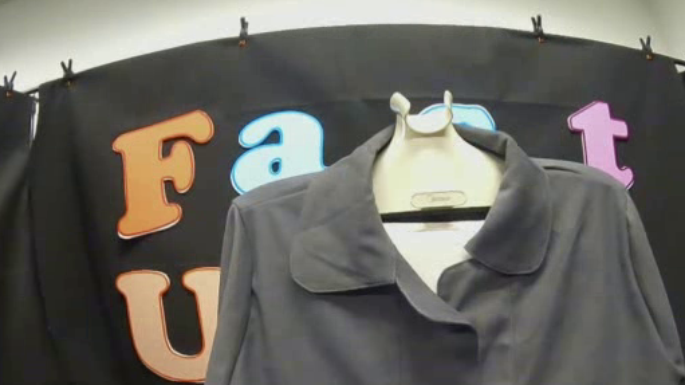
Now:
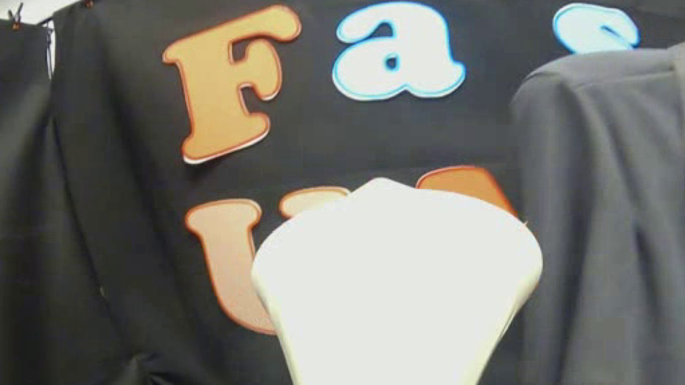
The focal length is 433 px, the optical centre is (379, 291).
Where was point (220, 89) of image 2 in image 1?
[149, 179]
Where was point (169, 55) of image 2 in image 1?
[117, 145]
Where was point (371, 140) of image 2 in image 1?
hidden
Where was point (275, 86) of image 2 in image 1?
[188, 182]
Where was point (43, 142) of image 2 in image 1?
[18, 202]
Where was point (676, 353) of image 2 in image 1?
[282, 375]
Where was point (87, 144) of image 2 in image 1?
[51, 209]
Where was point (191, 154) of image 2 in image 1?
[123, 231]
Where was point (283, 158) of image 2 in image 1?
[189, 239]
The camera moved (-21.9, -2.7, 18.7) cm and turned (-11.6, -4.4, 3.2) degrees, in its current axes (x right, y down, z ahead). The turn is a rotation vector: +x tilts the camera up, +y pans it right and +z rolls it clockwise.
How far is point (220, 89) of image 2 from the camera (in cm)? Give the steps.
Same point in image 1: (149, 179)
Lens distortion: too large to triangulate
Estimated depth ≈ 72.5 cm
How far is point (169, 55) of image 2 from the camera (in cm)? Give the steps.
Same point in image 1: (117, 145)
Lens distortion: too large to triangulate
Estimated depth ≈ 68.8 cm
